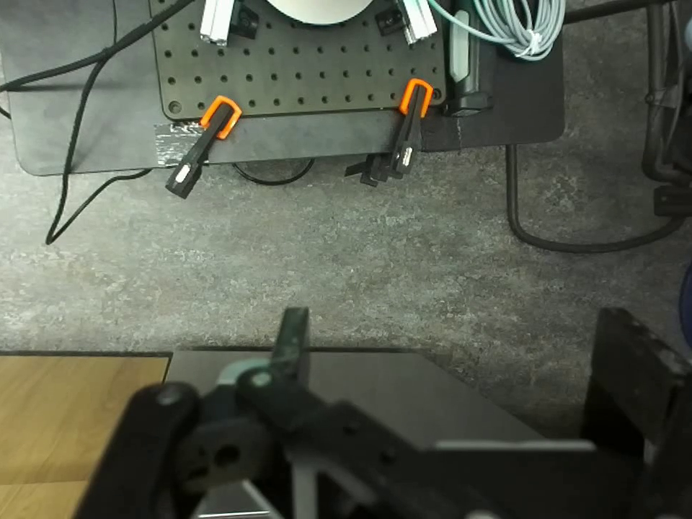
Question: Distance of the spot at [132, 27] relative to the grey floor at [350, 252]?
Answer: 0.935 m.

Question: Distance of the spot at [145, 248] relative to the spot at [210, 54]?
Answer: 0.839 m.

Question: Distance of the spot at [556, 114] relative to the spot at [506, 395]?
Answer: 1.102 m.

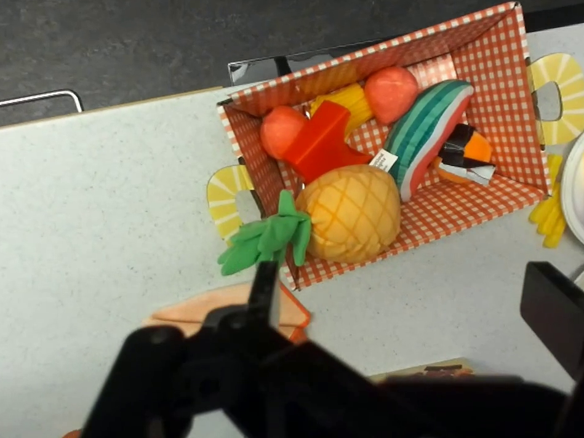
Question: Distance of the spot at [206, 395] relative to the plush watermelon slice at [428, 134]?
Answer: 0.367 m.

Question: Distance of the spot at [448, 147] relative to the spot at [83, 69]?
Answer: 1.121 m.

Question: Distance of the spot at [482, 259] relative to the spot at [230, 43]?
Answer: 0.995 m.

